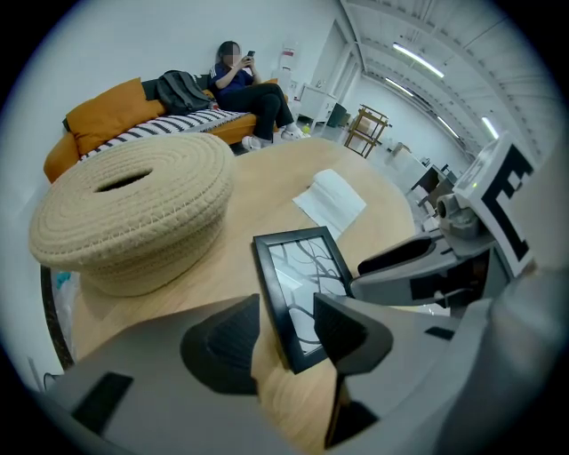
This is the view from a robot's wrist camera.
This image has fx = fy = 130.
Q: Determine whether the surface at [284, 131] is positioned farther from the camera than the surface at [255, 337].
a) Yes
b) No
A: a) Yes
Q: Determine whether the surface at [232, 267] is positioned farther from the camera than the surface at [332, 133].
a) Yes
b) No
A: b) No
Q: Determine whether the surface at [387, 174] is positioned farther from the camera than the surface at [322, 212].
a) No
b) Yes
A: b) Yes
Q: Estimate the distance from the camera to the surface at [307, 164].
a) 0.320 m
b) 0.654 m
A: a) 0.320 m
